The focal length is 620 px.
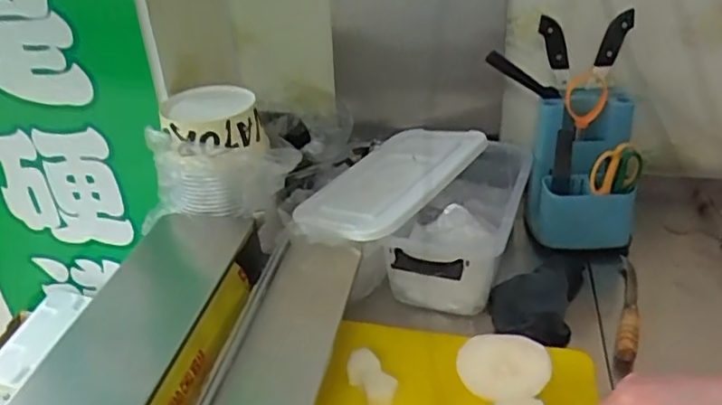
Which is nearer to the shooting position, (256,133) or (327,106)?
(256,133)

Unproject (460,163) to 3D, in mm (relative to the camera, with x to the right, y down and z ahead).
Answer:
(131, -52, 813)

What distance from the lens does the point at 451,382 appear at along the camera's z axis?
670 mm

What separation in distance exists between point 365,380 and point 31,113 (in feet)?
1.692

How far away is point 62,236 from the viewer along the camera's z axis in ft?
3.006

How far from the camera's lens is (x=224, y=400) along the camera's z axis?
58.4cm

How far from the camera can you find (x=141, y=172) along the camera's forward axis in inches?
32.36

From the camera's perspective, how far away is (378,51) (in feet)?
2.709

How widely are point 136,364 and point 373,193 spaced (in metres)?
0.354

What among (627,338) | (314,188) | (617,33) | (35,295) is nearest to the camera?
(627,338)

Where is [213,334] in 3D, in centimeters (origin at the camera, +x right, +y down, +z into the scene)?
(-16.5, 14.8, 69.0)

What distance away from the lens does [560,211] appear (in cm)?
81.6

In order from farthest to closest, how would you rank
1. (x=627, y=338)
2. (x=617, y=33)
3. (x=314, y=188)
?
1. (x=314, y=188)
2. (x=617, y=33)
3. (x=627, y=338)

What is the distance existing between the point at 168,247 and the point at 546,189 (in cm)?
49.4

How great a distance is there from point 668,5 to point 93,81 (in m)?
0.712

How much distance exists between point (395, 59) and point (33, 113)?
469 mm

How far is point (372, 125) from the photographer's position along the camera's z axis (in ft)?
3.105

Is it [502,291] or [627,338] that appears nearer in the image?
[627,338]

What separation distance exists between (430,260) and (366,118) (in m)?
0.292

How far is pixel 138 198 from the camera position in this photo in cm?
86.2

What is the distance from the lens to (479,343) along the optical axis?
678 mm

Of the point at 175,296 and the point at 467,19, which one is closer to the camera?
the point at 175,296

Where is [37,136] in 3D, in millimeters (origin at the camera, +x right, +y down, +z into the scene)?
(-412, -84, 785)
